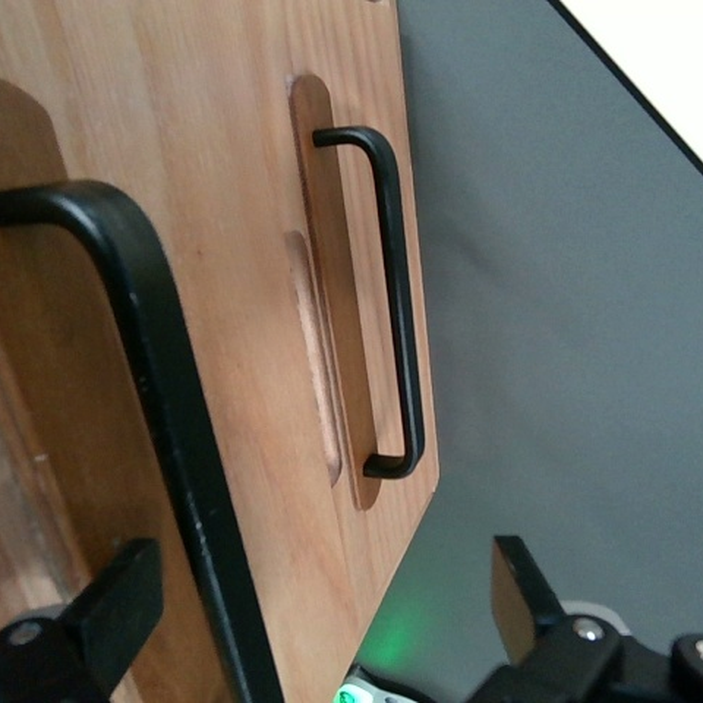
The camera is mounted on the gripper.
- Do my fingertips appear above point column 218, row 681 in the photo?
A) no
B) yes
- B
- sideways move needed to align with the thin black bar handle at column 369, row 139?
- 1.5 centimetres to the right
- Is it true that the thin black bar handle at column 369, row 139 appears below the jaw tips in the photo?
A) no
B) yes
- A
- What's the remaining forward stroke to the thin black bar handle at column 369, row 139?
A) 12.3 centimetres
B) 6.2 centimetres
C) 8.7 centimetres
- C
